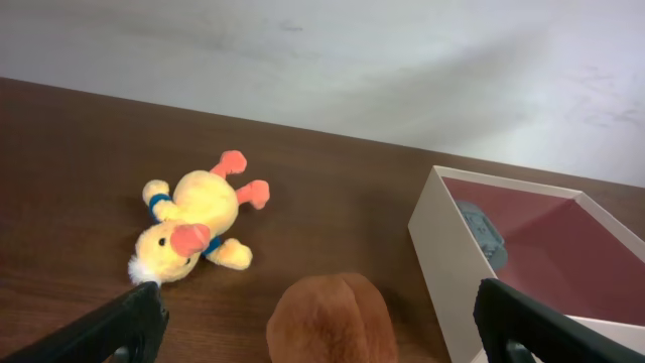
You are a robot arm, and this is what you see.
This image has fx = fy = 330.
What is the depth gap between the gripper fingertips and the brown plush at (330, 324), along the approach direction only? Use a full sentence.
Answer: The gripper's remaining advance to be level with the brown plush at (330, 324) is 6.3 cm.
